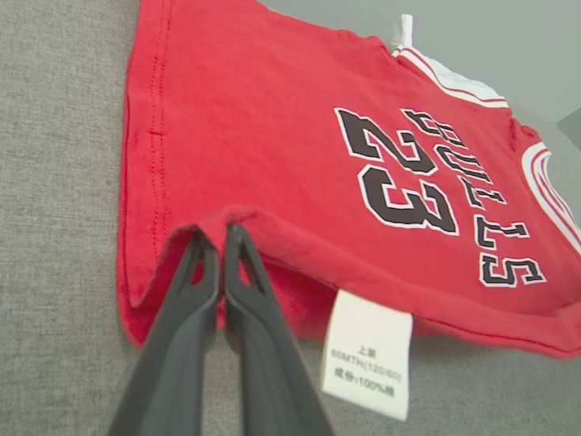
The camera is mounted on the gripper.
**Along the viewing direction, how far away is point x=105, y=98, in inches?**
6.8 in.

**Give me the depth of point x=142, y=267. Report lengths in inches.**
5.4 in.

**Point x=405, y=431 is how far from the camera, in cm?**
18.2 cm.

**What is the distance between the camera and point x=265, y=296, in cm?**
8.2 cm.

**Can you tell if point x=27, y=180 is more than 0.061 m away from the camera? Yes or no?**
Yes.

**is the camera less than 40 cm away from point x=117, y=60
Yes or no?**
Yes.

